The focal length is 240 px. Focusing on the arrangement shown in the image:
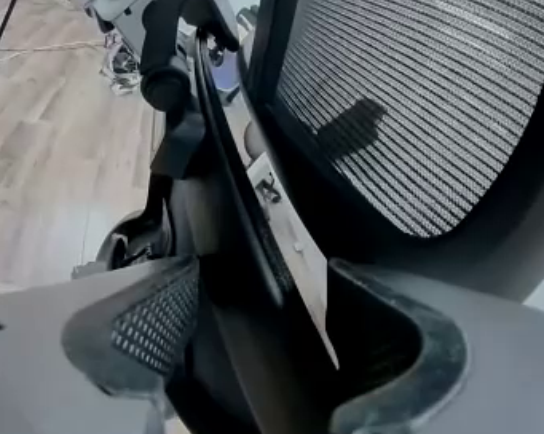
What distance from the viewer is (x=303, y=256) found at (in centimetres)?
175.1

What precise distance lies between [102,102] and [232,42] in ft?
4.713

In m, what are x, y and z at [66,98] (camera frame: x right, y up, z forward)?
(-1.163, 0.588, 0.977)

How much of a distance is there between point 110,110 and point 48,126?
402mm

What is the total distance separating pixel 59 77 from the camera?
3.220 feet

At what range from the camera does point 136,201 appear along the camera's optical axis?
1.072 meters

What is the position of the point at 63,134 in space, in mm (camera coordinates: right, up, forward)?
(-1029, 338, 905)

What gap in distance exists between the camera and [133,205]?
105.5cm

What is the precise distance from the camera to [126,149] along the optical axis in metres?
1.156

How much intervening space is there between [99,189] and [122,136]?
39.1 centimetres

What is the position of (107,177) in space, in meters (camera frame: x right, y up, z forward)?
(-0.786, 0.150, 1.013)

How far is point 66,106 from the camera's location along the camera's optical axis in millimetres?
966

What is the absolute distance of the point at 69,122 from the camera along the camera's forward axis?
953 mm

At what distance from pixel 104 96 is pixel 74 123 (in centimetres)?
34.3

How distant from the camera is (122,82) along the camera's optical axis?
1292 millimetres

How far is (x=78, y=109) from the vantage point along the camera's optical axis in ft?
3.337
